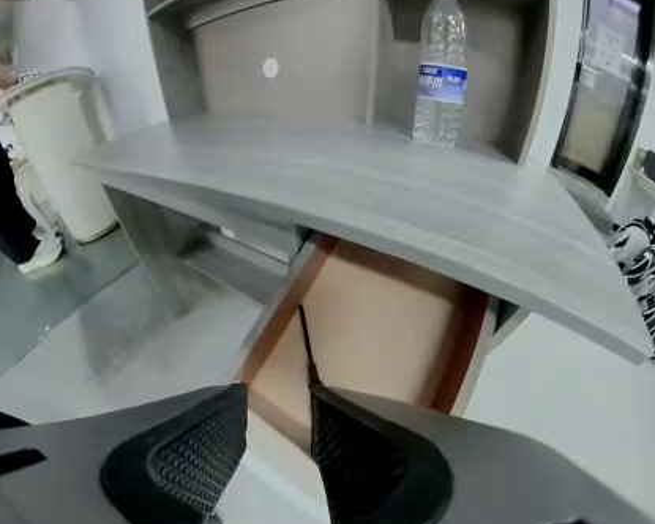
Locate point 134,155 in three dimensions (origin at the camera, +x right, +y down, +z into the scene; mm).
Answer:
(-312, -184, 297)

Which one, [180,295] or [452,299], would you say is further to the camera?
[180,295]

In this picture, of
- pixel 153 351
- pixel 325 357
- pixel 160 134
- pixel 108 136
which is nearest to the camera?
pixel 325 357

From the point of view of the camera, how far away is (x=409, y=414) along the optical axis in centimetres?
7.7

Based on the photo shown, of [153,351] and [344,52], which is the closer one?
[344,52]

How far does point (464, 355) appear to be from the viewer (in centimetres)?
19.8

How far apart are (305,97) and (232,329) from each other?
810 millimetres

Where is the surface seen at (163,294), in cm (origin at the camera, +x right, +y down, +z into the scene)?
(-59.0, 11.8, 72.9)

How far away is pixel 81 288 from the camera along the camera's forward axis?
0.56m

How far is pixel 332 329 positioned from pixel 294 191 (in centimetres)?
14.2

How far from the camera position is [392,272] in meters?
0.26

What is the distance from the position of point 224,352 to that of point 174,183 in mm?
740

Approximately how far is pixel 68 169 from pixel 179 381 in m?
0.95

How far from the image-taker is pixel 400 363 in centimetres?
22.6

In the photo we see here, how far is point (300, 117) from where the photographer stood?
0.46 m

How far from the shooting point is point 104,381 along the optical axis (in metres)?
0.59

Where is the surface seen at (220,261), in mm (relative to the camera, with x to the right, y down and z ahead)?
(-345, -3, 717)

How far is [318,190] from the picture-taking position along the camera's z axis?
184 mm

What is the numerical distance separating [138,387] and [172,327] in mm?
272

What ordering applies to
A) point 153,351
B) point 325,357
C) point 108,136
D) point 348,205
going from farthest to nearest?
point 108,136, point 153,351, point 325,357, point 348,205

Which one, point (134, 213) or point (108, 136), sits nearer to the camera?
point (134, 213)

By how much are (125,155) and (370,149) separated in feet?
1.33

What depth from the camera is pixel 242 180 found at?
0.650 ft
